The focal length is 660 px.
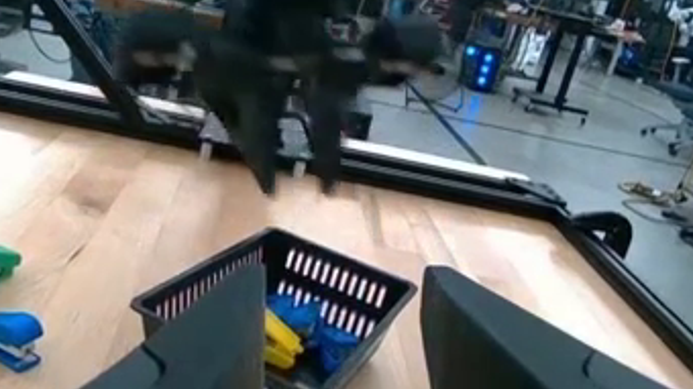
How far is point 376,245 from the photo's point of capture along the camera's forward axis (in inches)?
24.48

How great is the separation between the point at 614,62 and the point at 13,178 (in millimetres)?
5081

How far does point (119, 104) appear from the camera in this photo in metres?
0.722

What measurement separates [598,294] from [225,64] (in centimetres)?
44.6

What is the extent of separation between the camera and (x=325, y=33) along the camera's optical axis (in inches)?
14.46

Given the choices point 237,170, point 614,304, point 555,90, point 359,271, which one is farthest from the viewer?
point 555,90

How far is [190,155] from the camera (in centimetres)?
72.5

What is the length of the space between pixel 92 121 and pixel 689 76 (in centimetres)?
488.1

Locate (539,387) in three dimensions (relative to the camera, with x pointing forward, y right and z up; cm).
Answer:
(7.0, 2.0, -2.0)

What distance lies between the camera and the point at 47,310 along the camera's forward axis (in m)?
0.397

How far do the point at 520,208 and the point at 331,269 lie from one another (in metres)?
0.419

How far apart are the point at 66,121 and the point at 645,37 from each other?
4.932m

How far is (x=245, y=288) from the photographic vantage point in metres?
0.093

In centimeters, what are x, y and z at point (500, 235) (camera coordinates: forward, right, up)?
(72.8, 16.3, -4.3)

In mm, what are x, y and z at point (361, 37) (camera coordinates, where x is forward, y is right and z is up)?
(380, 8, 90)

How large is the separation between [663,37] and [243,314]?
539.8 cm

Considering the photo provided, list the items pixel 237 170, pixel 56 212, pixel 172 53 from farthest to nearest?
pixel 237 170
pixel 56 212
pixel 172 53

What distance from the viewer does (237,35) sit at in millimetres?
358

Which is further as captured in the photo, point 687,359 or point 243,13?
point 687,359

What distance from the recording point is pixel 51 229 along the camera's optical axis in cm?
49.1

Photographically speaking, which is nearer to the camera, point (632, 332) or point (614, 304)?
point (632, 332)

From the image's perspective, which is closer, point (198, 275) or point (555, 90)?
point (198, 275)

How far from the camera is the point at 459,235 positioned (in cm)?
69.7
